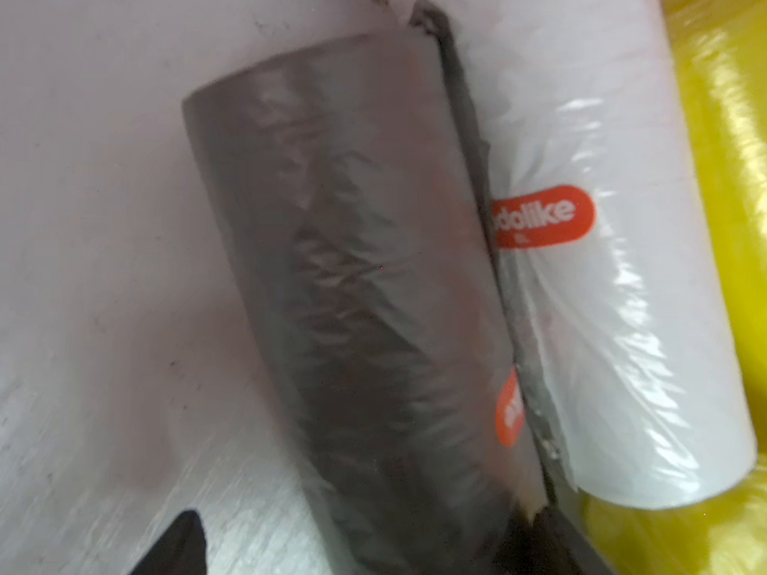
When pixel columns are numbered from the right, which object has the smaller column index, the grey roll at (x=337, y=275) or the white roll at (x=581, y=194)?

The white roll.

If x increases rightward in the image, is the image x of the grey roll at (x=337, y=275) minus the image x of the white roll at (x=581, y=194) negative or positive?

Negative.

